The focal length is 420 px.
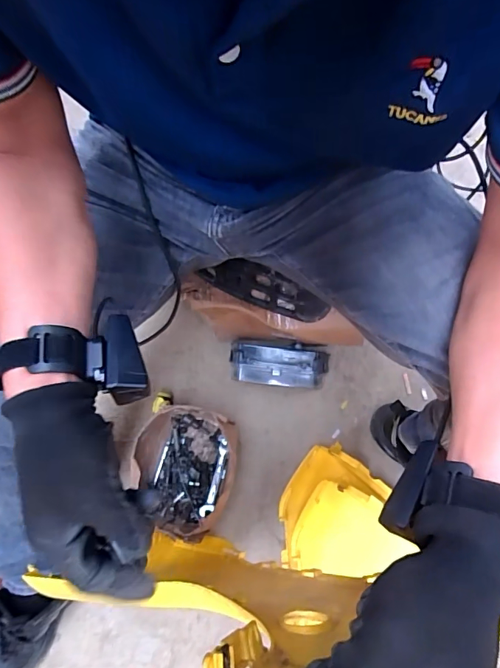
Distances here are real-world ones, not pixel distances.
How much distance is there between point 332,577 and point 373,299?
31.2 cm

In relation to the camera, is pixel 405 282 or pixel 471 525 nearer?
pixel 471 525

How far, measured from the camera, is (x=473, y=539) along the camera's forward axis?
203mm

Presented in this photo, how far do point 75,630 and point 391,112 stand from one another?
0.88 meters

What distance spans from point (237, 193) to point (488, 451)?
12.48 inches

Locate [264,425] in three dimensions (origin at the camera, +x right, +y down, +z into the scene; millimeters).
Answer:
(29, 176, 792)

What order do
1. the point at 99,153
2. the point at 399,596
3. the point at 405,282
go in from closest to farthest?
1. the point at 399,596
2. the point at 405,282
3. the point at 99,153

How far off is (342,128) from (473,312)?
0.490 ft

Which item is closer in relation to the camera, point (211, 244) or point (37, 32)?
point (37, 32)

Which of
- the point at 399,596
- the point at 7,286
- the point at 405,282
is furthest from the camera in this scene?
the point at 405,282

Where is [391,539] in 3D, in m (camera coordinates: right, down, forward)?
(0.236, 0.343, 0.665)

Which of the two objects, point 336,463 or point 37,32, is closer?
point 37,32

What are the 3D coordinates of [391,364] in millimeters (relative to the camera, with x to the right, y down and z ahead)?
(275, 60, 797)

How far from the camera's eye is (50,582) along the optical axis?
46.4 centimetres

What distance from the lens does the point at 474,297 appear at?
0.951 feet

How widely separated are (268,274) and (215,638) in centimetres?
58.7

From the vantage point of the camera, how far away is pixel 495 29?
18.4 centimetres

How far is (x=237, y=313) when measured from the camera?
70.0 cm

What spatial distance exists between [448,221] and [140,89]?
0.870 feet

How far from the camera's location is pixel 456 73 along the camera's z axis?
20.5 centimetres

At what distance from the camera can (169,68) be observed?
0.24 metres

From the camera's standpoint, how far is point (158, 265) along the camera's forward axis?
0.50 metres

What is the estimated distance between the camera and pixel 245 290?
69.0 centimetres
